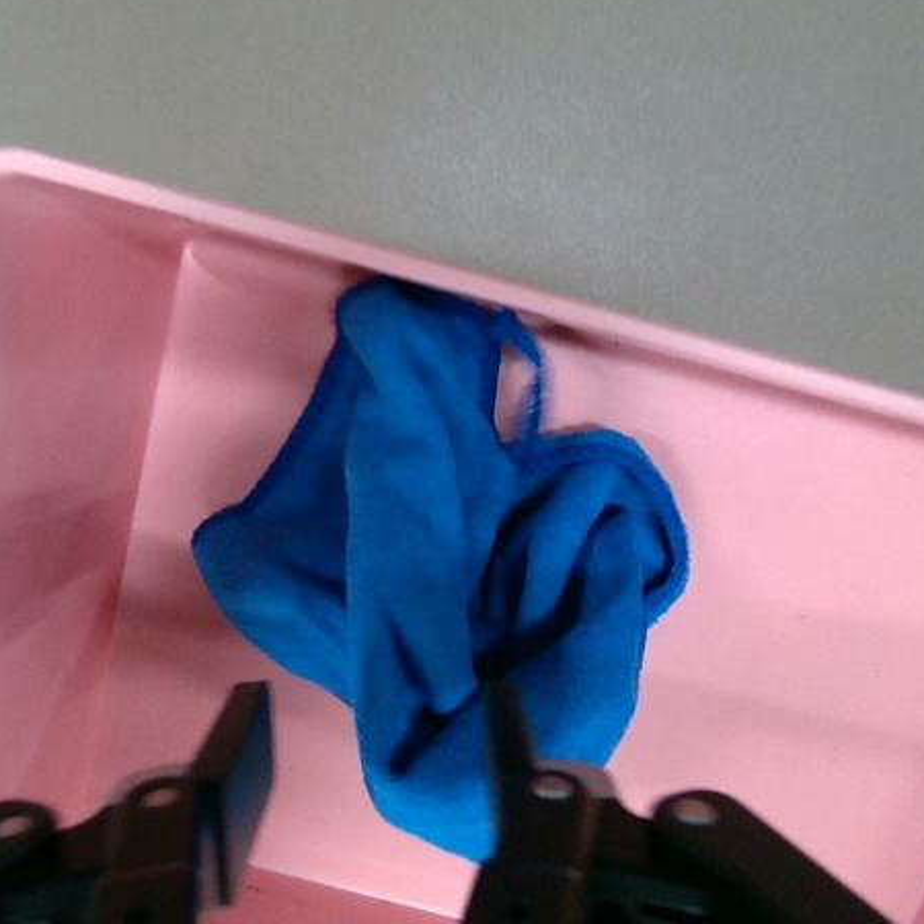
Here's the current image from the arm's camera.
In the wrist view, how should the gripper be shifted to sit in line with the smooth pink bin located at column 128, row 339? Left 71 millimetres, up 79 millimetres.
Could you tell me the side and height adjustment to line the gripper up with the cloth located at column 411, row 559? Right 7 millimetres, up 24 millimetres.
